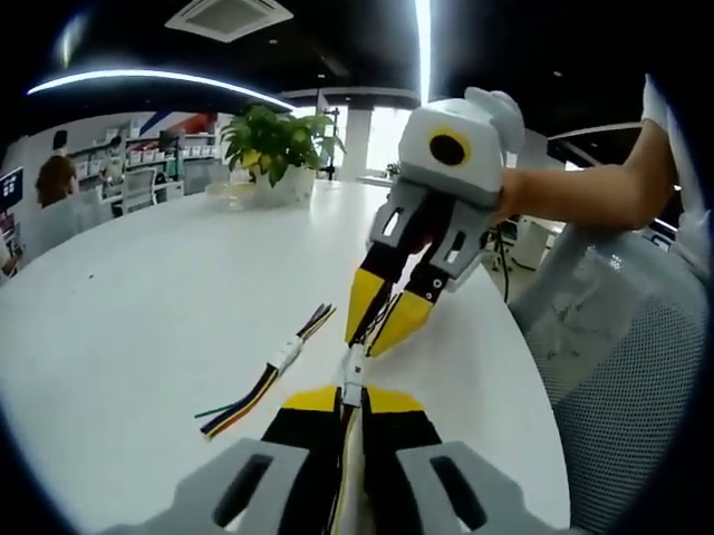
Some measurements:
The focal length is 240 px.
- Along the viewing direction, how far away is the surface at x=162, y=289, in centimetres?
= 21.1
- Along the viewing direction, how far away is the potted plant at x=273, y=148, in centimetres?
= 55.6
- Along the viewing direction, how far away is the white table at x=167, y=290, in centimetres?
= 21.1
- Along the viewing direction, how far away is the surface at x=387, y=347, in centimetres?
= 14.1
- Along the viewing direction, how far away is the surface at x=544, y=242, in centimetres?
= 249.3
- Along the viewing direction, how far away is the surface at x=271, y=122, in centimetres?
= 53.5
